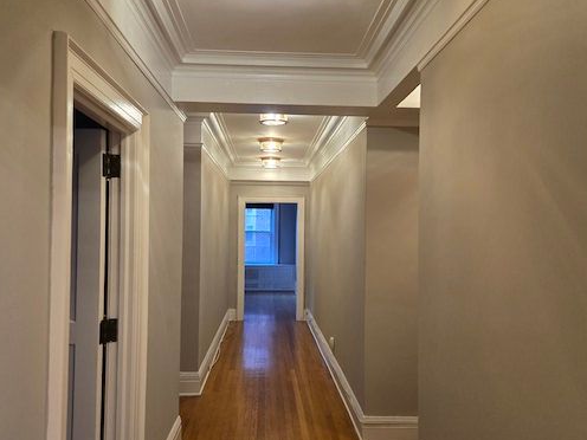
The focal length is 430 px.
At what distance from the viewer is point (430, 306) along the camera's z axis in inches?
68.9

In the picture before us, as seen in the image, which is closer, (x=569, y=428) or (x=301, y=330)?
(x=569, y=428)

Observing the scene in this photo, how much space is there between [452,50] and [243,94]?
4.33 feet

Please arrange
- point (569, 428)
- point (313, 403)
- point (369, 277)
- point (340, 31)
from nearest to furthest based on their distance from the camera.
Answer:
point (569, 428), point (340, 31), point (369, 277), point (313, 403)

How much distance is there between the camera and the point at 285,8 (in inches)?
75.1

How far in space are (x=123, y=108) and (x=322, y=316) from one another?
4.13 m

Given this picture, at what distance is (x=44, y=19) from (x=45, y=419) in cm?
101

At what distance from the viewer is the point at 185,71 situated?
2.51m

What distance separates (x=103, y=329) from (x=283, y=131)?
3159 mm

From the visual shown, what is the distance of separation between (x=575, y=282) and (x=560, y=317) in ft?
0.32

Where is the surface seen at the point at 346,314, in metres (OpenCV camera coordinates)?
(0.47, 0.83, 3.78)

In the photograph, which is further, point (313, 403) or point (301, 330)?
point (301, 330)

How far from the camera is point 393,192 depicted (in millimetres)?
3045

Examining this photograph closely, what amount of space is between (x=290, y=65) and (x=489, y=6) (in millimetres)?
1384

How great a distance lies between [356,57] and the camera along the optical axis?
2.43m

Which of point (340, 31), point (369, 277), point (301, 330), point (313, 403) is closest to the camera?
point (340, 31)

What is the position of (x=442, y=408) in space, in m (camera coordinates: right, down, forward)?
(0.56, 0.71, 1.60)

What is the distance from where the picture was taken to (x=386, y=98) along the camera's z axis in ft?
7.96

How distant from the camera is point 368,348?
3025 millimetres

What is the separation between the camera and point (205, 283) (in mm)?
4282

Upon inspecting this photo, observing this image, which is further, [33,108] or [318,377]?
[318,377]

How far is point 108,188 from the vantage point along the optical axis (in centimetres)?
182

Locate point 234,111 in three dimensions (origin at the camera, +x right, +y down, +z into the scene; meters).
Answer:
(-0.37, -0.69, 2.71)
